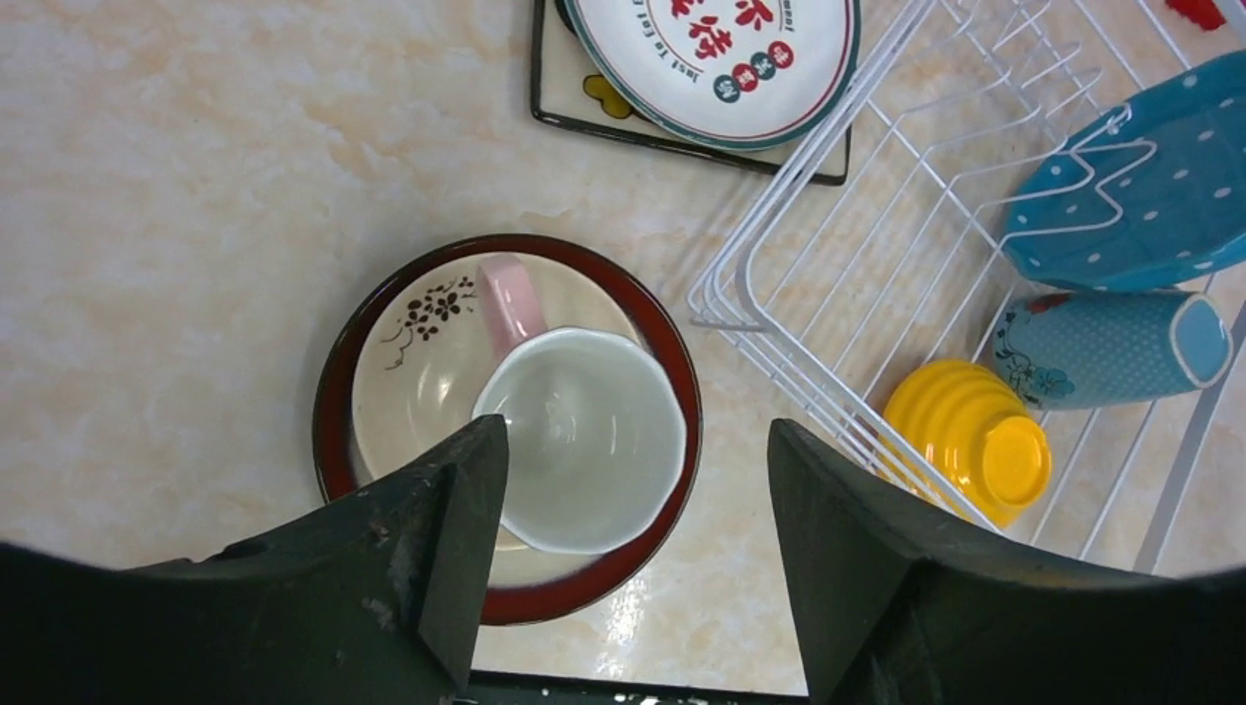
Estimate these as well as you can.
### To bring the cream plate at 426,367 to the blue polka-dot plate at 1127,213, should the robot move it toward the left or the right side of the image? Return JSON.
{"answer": "right"}

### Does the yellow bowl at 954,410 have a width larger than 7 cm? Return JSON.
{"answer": true}

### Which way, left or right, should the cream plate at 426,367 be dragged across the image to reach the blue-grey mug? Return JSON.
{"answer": "right"}

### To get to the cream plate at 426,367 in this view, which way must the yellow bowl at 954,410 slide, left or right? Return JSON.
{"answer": "left"}

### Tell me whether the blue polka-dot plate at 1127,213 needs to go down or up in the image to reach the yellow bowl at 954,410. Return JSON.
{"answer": "down"}

